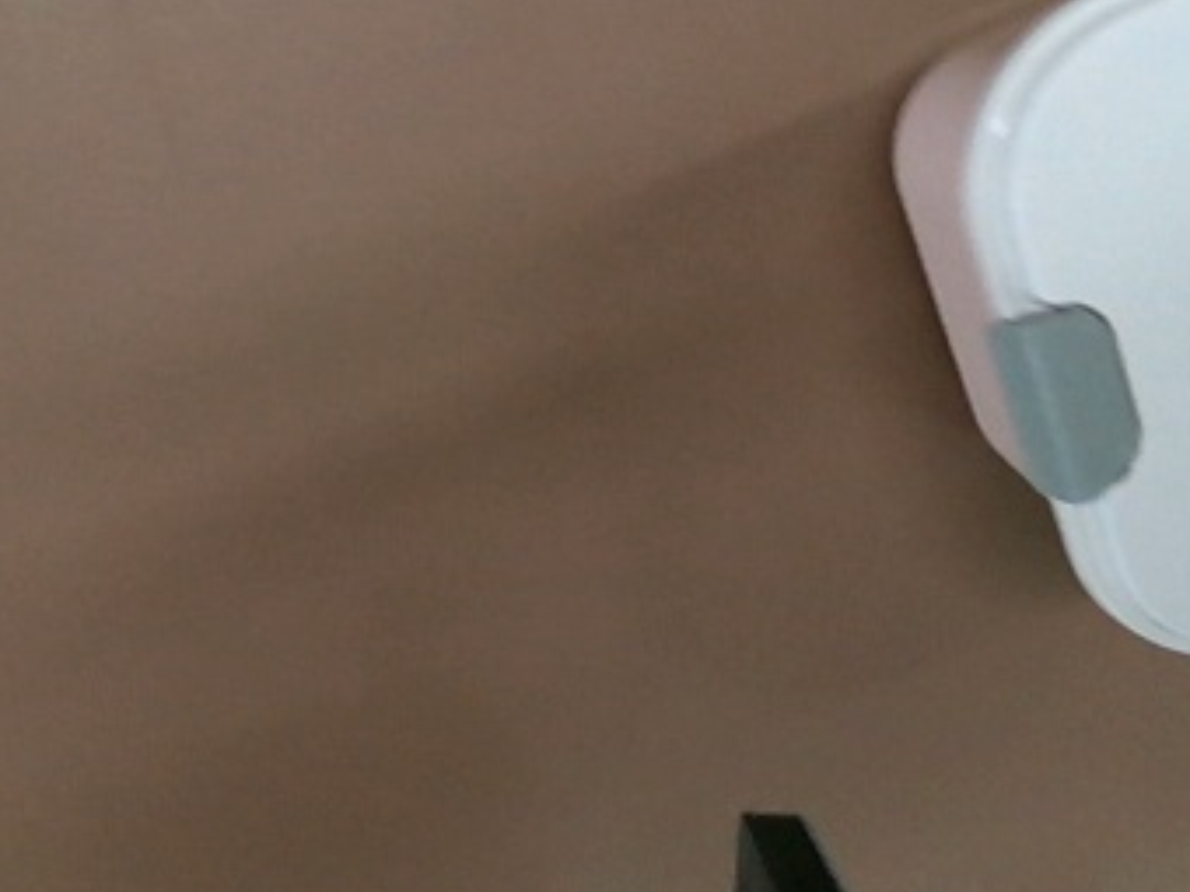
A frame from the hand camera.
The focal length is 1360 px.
### Would the right arm have the shorter reach to the grey end clip, if arms stood at the photo's left and right edges?
Yes.

### To set a sponge in the opposite half of the image from the grey end clip, should the robot put it in the right or left half?
Left.

